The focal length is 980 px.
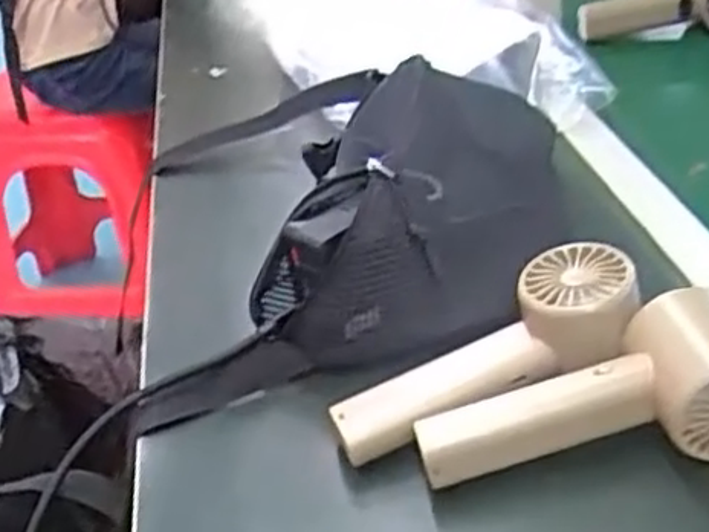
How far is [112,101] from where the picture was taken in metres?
1.536

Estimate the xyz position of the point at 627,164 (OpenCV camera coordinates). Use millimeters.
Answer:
(191, -71, 681)

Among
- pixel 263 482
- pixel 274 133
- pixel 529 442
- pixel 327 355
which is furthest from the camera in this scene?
pixel 274 133

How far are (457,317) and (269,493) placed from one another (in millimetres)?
135

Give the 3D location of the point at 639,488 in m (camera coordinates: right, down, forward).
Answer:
(0.125, 0.098, 0.428)

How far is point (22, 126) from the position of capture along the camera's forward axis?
161.3cm

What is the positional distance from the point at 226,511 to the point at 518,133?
30.8 centimetres

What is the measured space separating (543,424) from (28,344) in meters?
0.541

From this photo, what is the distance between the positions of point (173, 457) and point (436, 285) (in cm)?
16.1

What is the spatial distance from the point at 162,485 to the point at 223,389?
0.063 m

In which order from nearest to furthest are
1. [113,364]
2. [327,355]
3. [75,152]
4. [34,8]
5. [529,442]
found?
[529,442] < [327,355] < [113,364] < [34,8] < [75,152]

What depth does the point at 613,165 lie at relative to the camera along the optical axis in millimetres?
684

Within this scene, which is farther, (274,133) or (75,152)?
(75,152)

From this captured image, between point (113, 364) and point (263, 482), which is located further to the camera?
point (113, 364)

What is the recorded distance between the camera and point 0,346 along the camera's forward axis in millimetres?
831

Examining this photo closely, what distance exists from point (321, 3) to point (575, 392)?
60.9 cm

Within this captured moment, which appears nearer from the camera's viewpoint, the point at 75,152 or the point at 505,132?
the point at 505,132

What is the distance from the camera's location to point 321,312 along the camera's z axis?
519mm

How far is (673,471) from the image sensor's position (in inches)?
16.95

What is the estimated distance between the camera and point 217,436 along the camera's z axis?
19.92 inches

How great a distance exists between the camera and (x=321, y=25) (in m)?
0.963

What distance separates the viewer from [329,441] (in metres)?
0.486

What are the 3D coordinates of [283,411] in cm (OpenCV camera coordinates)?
(-3.7, 7.6, 51.0)
